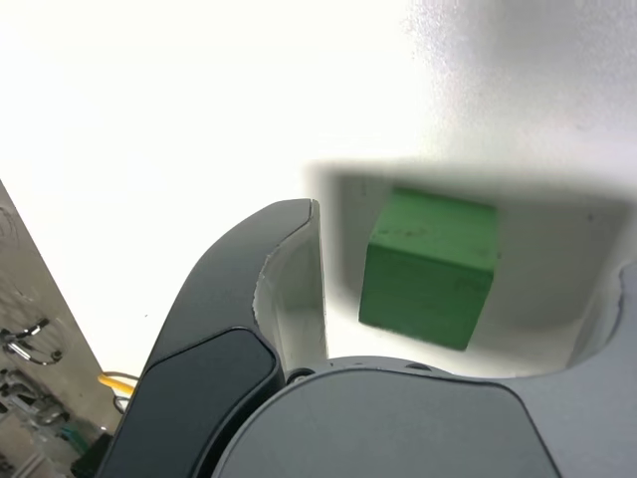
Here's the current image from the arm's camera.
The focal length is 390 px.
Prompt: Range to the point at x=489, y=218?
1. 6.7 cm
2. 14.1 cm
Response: 2

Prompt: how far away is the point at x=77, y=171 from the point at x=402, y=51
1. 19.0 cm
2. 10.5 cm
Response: 1

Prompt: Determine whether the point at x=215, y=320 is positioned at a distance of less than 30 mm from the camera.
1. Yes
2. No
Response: 2

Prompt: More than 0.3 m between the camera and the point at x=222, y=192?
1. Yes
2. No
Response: 2

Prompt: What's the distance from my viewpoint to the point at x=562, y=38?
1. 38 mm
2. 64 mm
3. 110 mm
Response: 3

